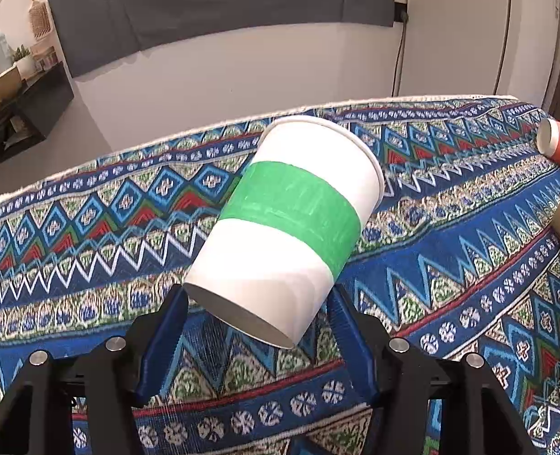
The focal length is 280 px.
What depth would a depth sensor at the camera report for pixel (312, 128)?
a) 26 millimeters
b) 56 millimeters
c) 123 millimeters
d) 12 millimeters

c)

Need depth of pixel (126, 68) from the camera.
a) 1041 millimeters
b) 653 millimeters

b)

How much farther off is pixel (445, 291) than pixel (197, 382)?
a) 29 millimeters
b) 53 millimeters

a)

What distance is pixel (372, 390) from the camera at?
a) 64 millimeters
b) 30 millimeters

a)

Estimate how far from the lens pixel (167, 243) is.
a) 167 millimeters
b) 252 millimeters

a)

